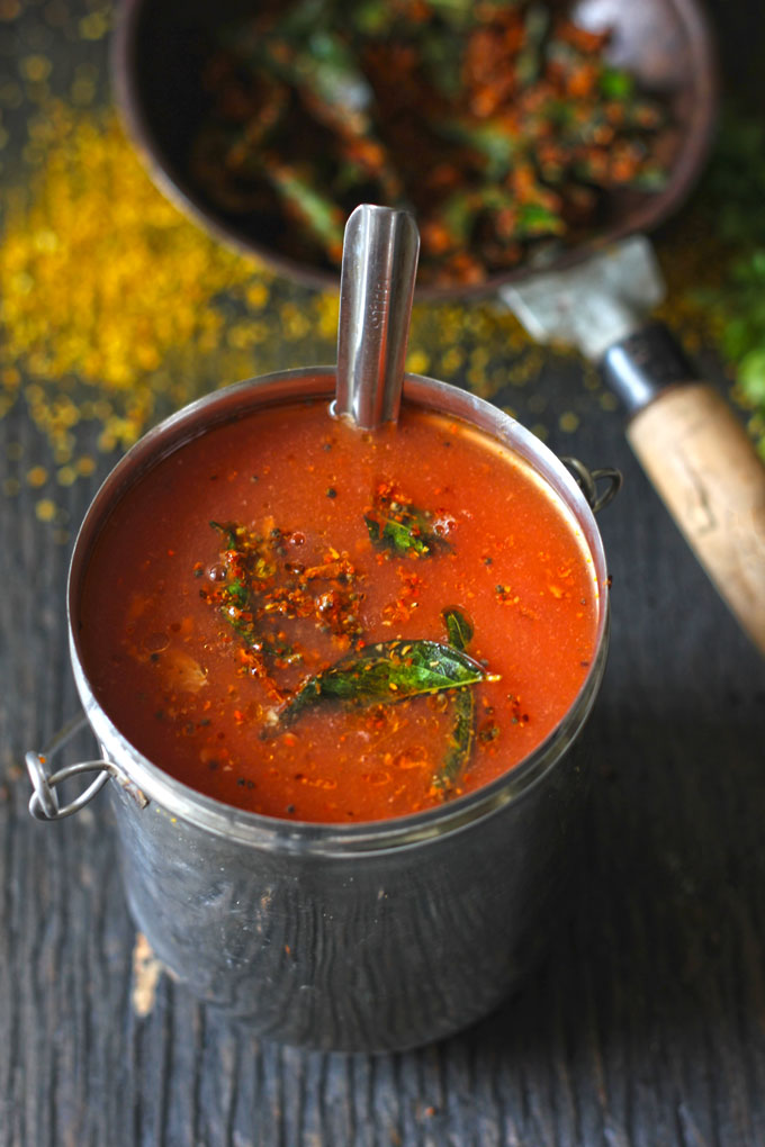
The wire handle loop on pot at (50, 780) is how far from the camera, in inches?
about 14.3 inches
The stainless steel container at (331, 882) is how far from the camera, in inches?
about 14.1 inches
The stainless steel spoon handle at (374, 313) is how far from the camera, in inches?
about 14.6 inches
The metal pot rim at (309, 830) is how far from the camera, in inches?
about 13.3 inches
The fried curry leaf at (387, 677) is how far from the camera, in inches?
about 14.5 inches
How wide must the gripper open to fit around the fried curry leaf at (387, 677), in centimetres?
about 1.2 centimetres
